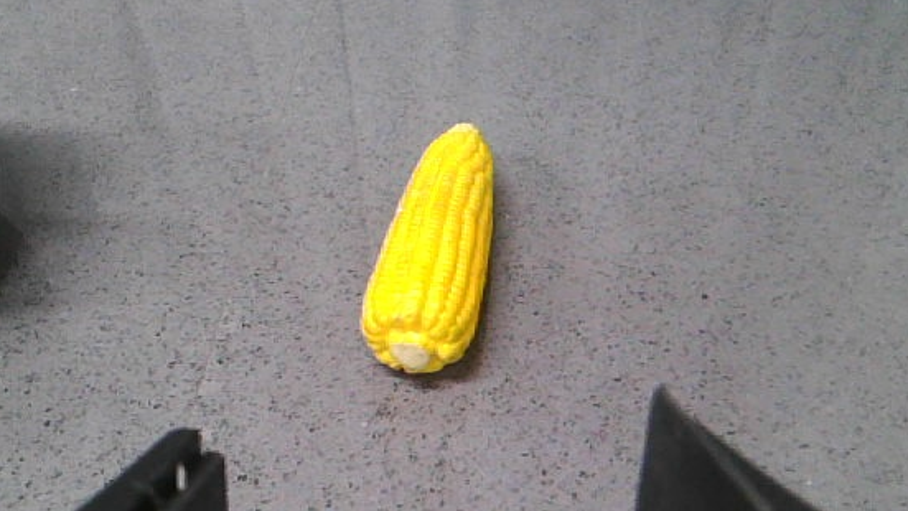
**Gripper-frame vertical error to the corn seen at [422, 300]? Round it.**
7 centimetres down

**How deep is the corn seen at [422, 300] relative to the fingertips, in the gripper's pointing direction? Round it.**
Roughly 22 centimetres

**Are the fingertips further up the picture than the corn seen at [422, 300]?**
No

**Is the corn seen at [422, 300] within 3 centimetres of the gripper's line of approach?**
No

